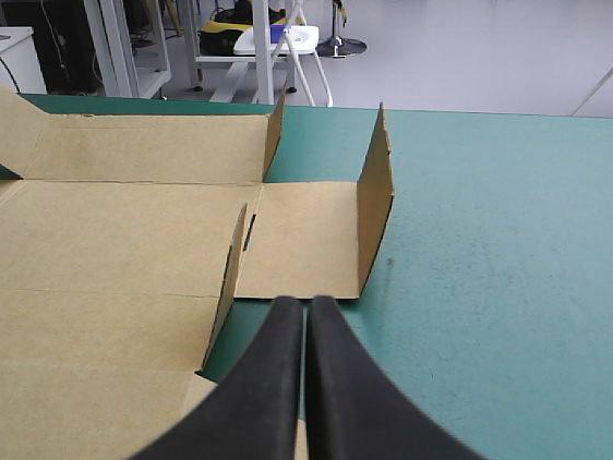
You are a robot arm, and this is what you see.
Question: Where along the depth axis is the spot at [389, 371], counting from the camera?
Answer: About 15.0 inches.

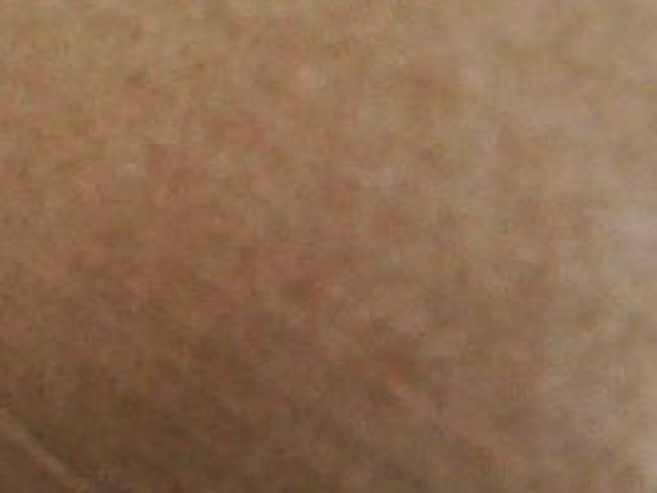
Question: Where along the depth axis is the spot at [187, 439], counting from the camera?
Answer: About 4.1 inches.

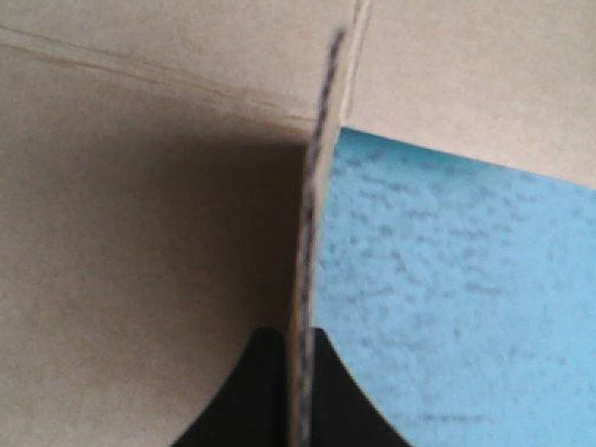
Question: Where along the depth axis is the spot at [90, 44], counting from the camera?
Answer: About 6.3 inches.

